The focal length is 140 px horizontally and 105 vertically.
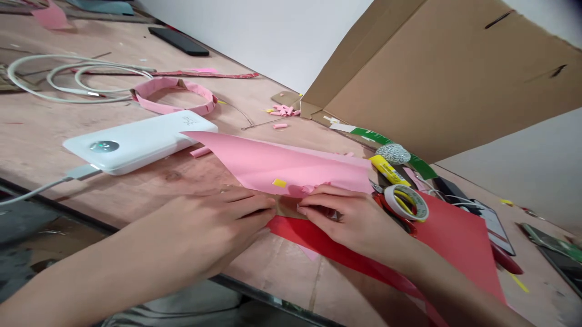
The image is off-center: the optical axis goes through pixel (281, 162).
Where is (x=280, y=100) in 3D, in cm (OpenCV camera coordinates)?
(-0.4, -23.5, 40.7)

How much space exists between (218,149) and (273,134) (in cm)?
13.2

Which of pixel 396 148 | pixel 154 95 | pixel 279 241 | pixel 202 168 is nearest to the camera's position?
pixel 279 241

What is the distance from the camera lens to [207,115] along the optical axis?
28.2cm

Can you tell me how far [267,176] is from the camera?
9.44 inches

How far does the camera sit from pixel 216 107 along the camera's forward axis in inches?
11.83

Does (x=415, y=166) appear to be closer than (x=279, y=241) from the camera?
No

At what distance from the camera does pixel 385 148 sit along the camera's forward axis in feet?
1.237

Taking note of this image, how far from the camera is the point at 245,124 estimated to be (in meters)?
0.297

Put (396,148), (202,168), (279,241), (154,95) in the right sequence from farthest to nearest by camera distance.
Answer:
1. (396,148)
2. (154,95)
3. (202,168)
4. (279,241)

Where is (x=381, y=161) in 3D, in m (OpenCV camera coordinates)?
(0.253, -0.006, 0.364)

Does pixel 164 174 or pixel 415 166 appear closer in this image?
pixel 164 174

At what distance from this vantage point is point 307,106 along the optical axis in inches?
16.18

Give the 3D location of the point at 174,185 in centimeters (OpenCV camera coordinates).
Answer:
(-13.5, 3.9, 18.2)

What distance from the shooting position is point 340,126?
15.49 inches

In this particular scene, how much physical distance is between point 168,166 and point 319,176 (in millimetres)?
235

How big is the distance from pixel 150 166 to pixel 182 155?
4.2 cm

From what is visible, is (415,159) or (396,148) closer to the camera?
(396,148)

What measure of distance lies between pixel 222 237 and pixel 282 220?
0.365 ft

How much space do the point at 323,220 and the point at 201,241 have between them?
138 mm

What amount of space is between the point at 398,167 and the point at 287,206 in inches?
16.29

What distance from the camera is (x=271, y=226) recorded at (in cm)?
19.5

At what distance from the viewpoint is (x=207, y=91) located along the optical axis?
28.7 cm
